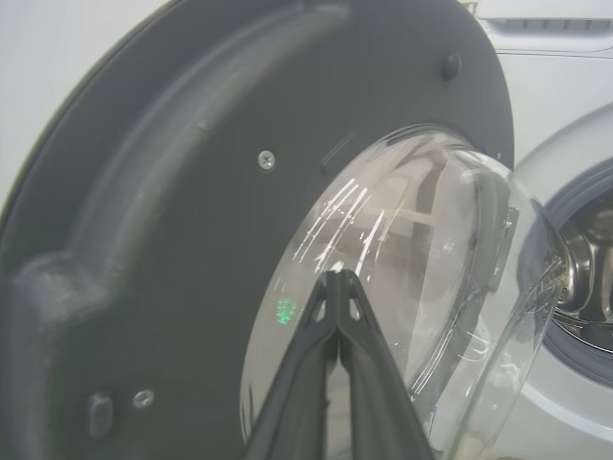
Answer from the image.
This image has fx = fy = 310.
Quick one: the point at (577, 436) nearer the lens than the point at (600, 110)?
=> Nope.
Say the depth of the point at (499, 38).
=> The point at (499, 38) sits 32.9 cm from the camera.
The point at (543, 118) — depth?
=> The depth of the point at (543, 118) is 32.5 cm.
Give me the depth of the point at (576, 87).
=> The point at (576, 87) lies at roughly 29.8 cm from the camera.
